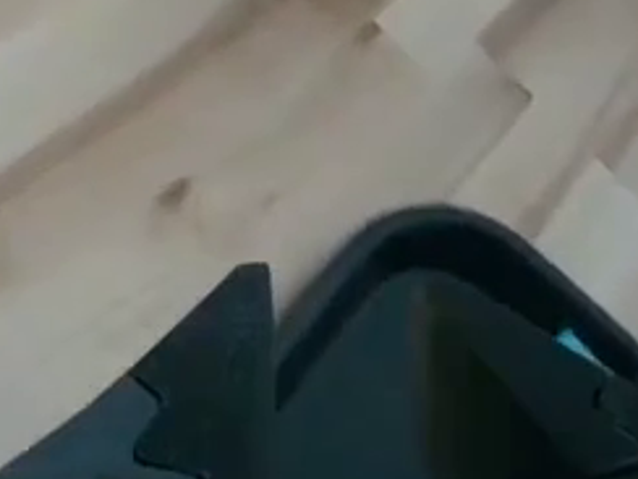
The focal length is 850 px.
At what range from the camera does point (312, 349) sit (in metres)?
0.33

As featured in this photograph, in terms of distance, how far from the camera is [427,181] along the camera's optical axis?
0.40 metres

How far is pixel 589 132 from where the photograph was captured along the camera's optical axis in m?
0.46

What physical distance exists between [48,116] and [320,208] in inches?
4.70

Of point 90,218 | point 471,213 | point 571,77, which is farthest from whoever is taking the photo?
point 571,77

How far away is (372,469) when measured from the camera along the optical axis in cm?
32.6

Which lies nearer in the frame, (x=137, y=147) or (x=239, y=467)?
(x=239, y=467)

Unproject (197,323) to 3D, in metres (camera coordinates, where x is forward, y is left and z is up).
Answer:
(0.089, 0.013, -0.009)

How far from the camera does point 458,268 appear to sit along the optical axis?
37.9 centimetres

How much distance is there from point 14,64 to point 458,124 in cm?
21.4

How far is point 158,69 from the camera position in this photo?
0.36 m

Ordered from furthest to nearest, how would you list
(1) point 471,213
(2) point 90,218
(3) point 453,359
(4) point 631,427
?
(1) point 471,213
(2) point 90,218
(3) point 453,359
(4) point 631,427

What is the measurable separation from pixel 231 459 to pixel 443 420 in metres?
0.03

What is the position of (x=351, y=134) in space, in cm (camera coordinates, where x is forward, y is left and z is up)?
(39.0, -1.5, 4.9)

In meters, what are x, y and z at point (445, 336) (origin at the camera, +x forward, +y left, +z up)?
(0.090, -0.013, -0.010)

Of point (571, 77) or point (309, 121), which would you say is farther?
point (571, 77)

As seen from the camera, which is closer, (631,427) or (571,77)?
(631,427)

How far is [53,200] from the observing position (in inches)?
12.38

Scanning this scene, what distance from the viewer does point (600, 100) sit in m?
0.48

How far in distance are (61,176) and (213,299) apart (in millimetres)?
244

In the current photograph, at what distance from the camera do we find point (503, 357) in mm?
82

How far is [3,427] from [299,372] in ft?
0.35

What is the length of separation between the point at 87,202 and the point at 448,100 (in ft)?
0.64
